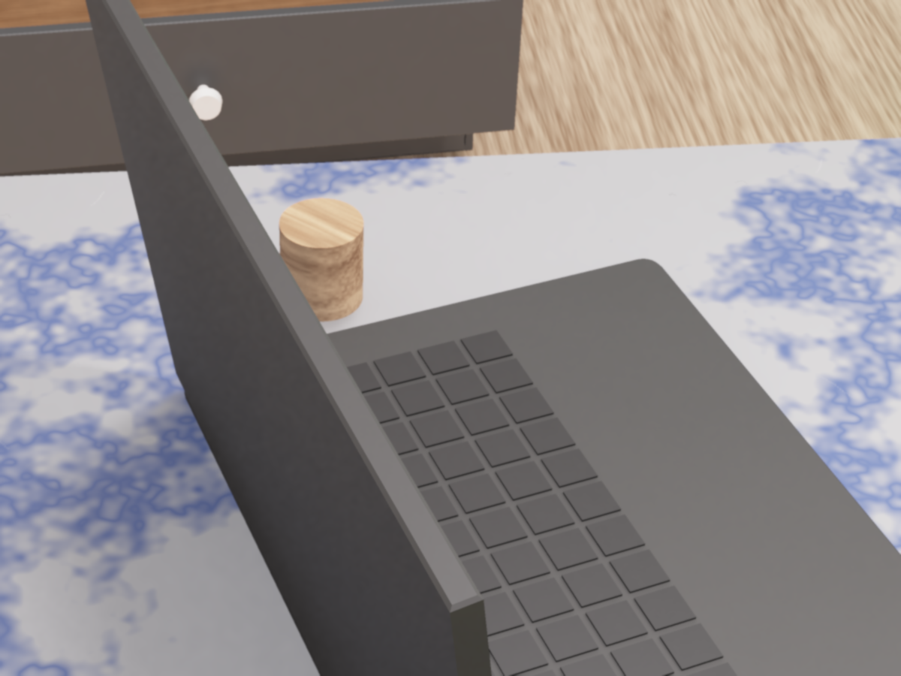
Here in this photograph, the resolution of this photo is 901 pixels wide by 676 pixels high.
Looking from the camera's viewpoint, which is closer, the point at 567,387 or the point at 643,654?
the point at 643,654

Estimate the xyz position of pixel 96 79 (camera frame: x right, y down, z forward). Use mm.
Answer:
(-297, -216, 1612)

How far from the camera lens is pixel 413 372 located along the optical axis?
761 millimetres

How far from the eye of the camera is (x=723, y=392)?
0.761 m

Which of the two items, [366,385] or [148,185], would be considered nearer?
[148,185]

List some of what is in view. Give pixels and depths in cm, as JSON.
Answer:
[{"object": "cylinder", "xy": [325, 255], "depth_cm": 78.3}]

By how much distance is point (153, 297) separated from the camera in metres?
0.813

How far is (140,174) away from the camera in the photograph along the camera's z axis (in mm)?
663

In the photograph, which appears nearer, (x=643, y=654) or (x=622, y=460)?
(x=643, y=654)

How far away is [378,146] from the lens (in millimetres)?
1945

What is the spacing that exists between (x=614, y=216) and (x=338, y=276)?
14.7 cm

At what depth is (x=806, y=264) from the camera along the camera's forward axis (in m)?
0.848

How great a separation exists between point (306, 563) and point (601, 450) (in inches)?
6.84

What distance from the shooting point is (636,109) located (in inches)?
81.01

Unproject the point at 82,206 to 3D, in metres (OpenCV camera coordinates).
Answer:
(-0.165, -0.059, 0.862)

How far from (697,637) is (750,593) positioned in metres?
0.031

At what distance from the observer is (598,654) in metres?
0.653

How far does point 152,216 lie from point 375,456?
0.805 feet
